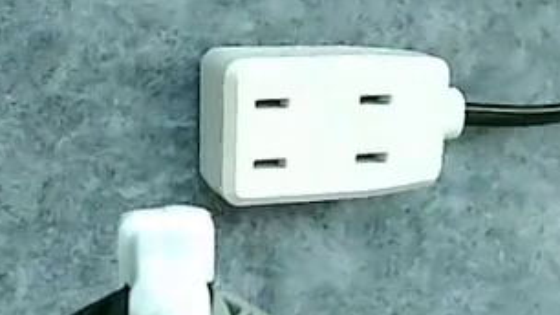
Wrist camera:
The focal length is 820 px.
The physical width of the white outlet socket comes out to 32 mm.
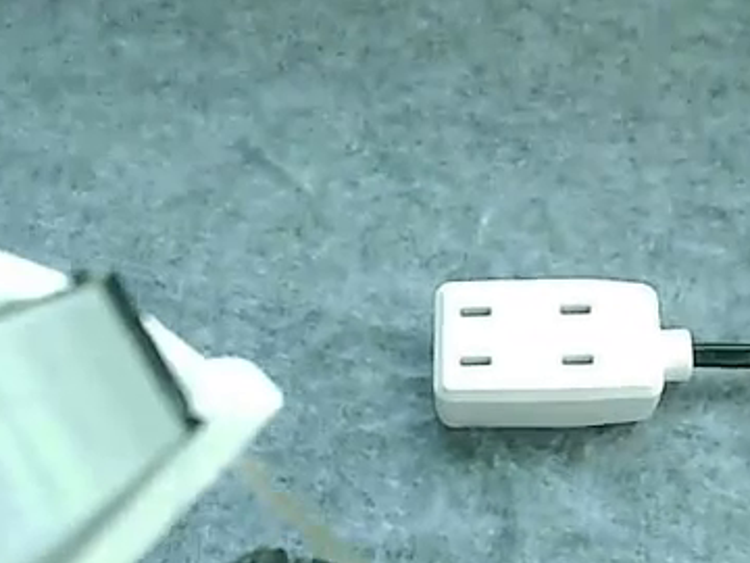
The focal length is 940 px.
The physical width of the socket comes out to 33 mm.
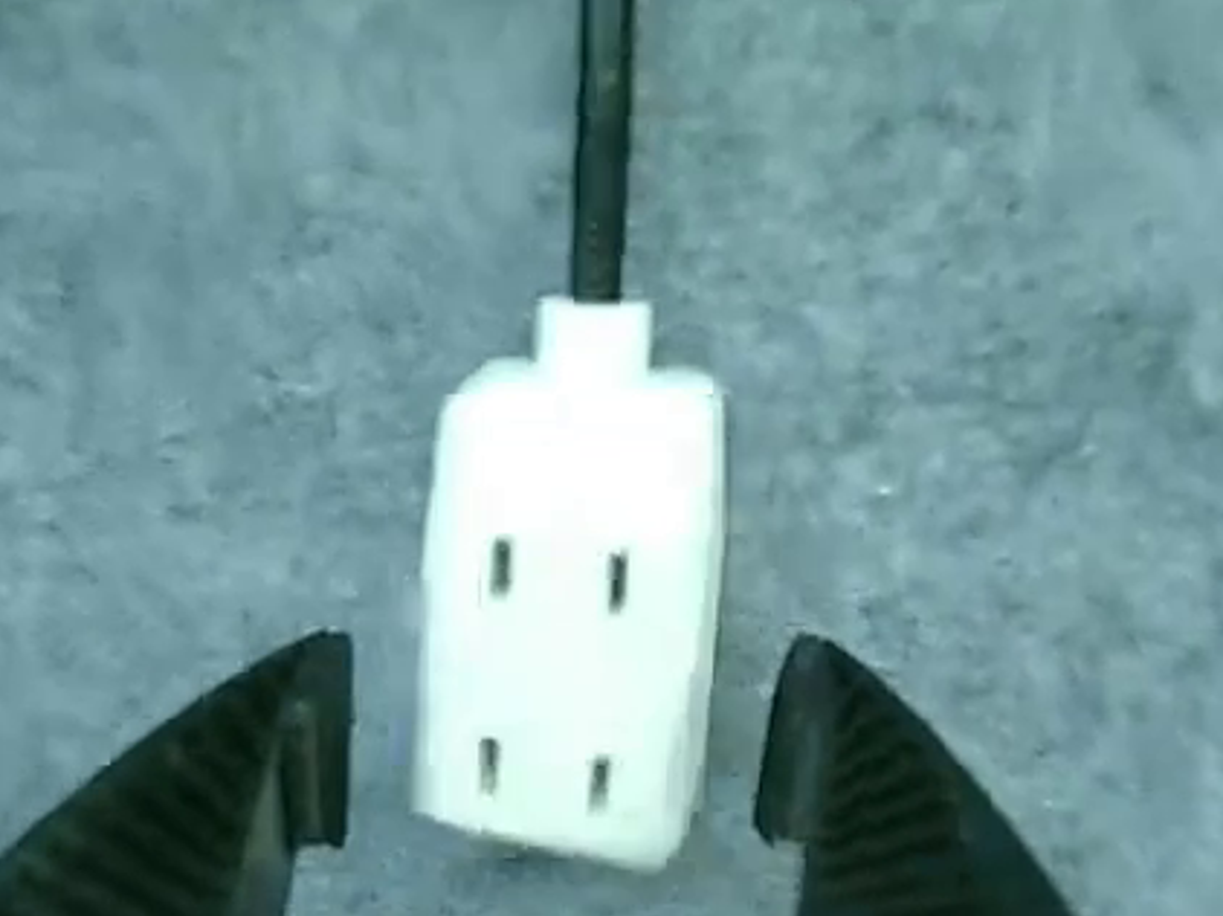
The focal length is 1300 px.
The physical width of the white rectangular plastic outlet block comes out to 31 mm.
